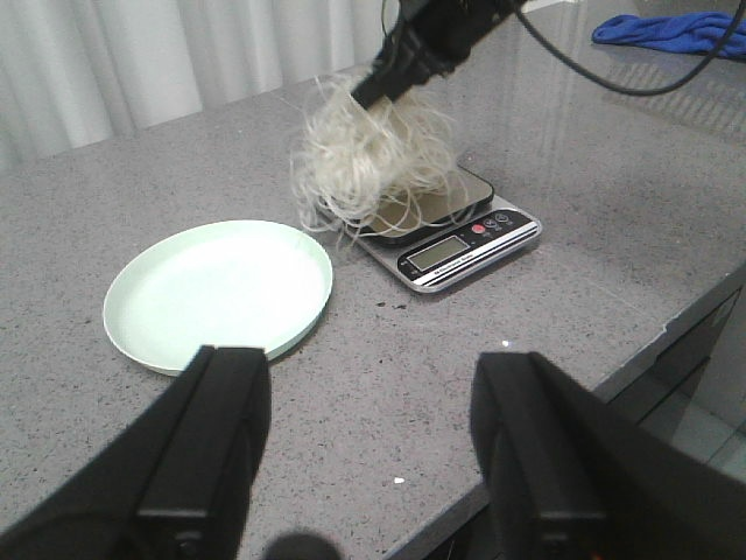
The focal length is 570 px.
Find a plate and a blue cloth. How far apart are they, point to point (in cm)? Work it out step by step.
Plate: pixel (241, 282), depth: about 49.5 cm
Blue cloth: pixel (692, 34), depth: about 93.6 cm
Offset in the image plane: about 73.8 cm
Depth offset = 93.6 - 49.5 = 44.1 cm
Distance = sqrt(offset in the image plane^2 + depth offset^2) = sqrt(73.8^2 + 44.1^2) = 86.0 cm
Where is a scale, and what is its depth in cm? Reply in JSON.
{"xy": [480, 228], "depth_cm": 51.5}
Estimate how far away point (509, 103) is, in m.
0.788
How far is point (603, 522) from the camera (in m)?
0.077
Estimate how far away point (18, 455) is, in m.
0.375
